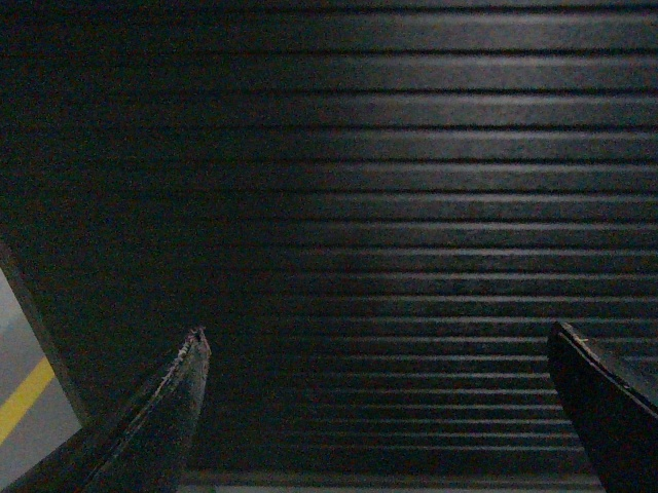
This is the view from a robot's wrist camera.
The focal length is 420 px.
the checkout at column 391, row 206 camera depth: 29.6 centimetres
pixel column 296, row 258 observed depth: 31.9 centimetres
pixel column 192, row 221 observed depth: 30.4 centimetres
viewer distance to pixel column 479, row 137: 27.4 centimetres
spatial distance pixel column 439, row 234 to the checkout at column 391, row 206: 4.4 centimetres
more distant: pixel column 632, row 475 or pixel column 9, row 178: Pixel column 9, row 178
sensor-to-pixel column 561, row 142 distance: 27.4 centimetres
depth at pixel column 439, row 234: 30.9 centimetres
